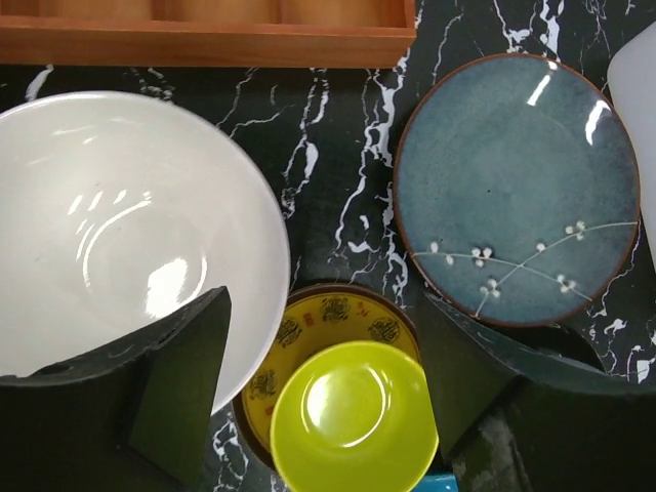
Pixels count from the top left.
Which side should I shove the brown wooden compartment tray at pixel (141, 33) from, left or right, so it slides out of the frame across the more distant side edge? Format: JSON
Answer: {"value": "left"}
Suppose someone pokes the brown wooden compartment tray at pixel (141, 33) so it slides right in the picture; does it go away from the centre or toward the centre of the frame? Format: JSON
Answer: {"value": "toward the centre"}
